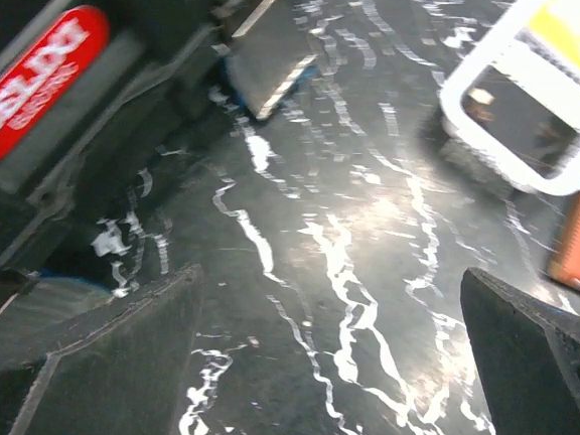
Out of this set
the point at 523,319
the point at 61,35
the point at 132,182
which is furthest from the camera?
the point at 132,182

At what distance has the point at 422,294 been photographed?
0.293 m

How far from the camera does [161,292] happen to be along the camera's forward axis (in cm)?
12.0

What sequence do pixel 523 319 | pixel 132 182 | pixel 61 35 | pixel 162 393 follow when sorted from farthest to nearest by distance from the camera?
pixel 132 182, pixel 61 35, pixel 162 393, pixel 523 319

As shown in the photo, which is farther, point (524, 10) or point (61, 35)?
point (524, 10)

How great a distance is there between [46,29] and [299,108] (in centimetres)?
18.1

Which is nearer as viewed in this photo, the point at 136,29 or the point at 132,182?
the point at 136,29

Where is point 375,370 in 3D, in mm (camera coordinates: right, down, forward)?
(57, 102, 285)

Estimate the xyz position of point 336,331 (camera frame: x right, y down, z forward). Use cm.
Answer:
(3.2, 7.7, 29.2)

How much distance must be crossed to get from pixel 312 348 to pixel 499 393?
0.190m

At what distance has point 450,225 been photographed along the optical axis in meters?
0.301

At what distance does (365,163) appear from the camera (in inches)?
12.42

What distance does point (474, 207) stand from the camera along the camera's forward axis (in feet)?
0.994

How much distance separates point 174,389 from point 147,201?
211 mm

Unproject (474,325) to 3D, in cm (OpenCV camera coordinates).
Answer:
(5.7, 3.3, 12.9)

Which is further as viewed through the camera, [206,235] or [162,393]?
[206,235]

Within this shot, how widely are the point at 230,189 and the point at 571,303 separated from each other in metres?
0.255

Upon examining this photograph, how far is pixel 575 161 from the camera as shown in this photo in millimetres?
274

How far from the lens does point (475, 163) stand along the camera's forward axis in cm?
31.0

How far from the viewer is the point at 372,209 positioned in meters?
0.308

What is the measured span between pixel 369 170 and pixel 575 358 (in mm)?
248

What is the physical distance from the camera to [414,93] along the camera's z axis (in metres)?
0.325

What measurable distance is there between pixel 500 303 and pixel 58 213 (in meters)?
0.194
